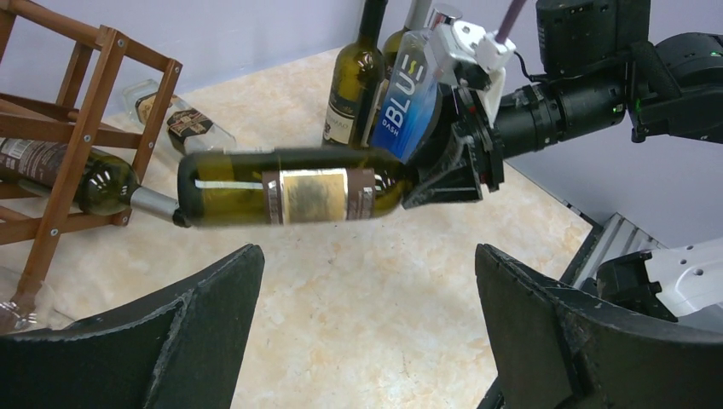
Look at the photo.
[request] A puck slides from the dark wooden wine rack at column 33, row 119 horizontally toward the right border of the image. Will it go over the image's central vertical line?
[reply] yes
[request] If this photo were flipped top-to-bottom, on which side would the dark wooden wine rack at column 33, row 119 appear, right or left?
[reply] left
